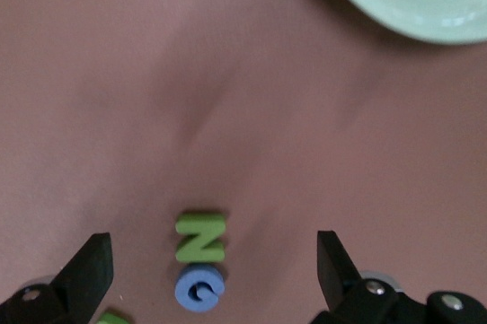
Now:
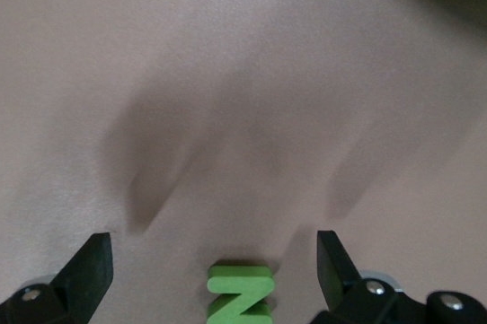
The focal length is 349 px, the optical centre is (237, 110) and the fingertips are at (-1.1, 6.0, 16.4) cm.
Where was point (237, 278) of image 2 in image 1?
[198, 222]
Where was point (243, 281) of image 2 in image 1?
[202, 224]
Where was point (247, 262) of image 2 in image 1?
[206, 210]
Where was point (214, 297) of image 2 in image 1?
[181, 238]
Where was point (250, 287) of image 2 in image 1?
[207, 229]
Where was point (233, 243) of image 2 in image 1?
[195, 197]
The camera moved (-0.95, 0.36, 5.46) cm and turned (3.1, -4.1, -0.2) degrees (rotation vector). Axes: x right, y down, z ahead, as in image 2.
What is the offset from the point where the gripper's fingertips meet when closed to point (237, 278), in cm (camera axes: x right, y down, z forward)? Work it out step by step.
In image 1: (198, 222)
Lens distortion: small
Without the rotation = (198, 222) rotated by (-3.1, 4.1, 0.2) degrees = (222, 242)
Disparity in y = 242 - 278 = -36 px
Pixels from centre = 242 - 110 = 132 px
Depth = (focal length × move down - pixels from centre × move ahead) / disparity = (349 × 0.36 - 132 × 5.46) / (-36) = (125.64 - 720.72) / (-36) = -595.08 / (-36) = 16.5 cm
Right of the camera = (x - centre x) × depth / focal length = (237 - 237) × 16.5 / 349 = 0.0 cm
Down from the camera = (y - centre y) × depth / focal length = (278 - 110) × 16.5 / 349 = 7.9 cm
From the fingertips = (right, down, depth) - fingertips = (0.0, 7.9, 16.5) - (-1.1, 6.0, 16.4) = (1.1, 1.9, 0.1) cm
Between the fingers? no
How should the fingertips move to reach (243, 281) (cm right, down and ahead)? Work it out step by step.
In image 1: (202, 224)
Lens distortion: small
Without the rotation = (202, 224) rotated by (-3.1, 4.1, 0.2) degrees = (226, 245)
Disparity in y = 245 - 281 = -36 px
Pixels from centre = 245 - 110 = 135 px
Depth = (focal length × move down - pixels from centre × move ahead) / disparity = (349 × 0.36 - 135 × 5.46) / (-36) = (125.64 - 737.1) / (-36) = -611.46 / (-36) = 17.0 cm
Right of the camera = (x - centre x) × depth / focal length = (243 - 237) × 17.0 / 349 = 0.3 cm
Down from the camera = (y - centre y) × depth / focal length = (281 - 110) × 17.0 / 349 = 8.3 cm
From the fingertips = (right, down, depth) - fingertips = (0.3, 8.3, 17.0) - (-1.1, 6.0, 16.4) = (1.4, 2.3, 0.6) cm
Between the fingers? no
